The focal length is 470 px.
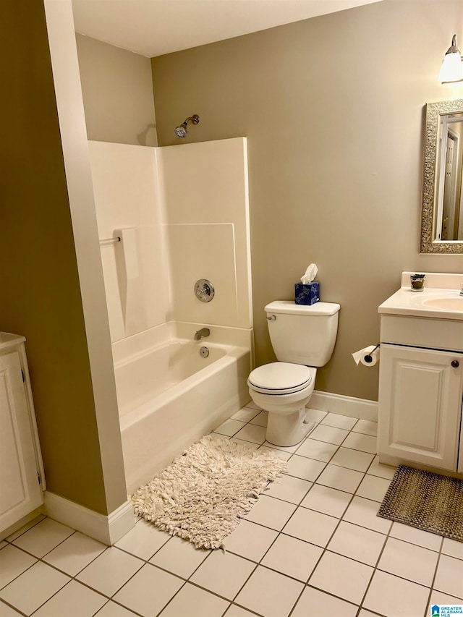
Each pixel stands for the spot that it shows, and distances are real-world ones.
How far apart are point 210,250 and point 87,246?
148cm

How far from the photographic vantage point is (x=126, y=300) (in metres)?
3.04

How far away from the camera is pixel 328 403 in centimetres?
299

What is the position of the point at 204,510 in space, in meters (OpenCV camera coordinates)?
(-0.12, 0.90, 2.08)

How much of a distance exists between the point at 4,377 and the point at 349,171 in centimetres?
204

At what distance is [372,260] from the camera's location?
8.73 ft

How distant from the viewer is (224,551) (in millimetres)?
1866

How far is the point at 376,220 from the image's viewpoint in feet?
8.57

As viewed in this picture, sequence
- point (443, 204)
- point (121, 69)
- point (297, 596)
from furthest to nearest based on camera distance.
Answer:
1. point (121, 69)
2. point (443, 204)
3. point (297, 596)

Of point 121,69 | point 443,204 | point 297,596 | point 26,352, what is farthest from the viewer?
point 121,69

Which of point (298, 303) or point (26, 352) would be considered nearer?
point (26, 352)

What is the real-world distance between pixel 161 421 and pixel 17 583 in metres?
0.88

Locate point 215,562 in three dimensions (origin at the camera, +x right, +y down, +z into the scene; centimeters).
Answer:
(-6, 98, 182)

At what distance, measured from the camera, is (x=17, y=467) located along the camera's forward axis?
1974 mm

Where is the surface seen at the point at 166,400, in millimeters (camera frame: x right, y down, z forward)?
(-331, 470, 2395)

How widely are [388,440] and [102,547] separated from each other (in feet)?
4.57

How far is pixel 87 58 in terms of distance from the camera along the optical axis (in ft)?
8.86

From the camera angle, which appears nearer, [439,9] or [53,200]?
[53,200]

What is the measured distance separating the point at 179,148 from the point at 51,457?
206cm

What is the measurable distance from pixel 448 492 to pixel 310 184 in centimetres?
177

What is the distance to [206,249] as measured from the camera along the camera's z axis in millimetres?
3174

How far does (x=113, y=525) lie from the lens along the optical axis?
6.37 ft

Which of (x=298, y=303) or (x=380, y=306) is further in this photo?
(x=298, y=303)
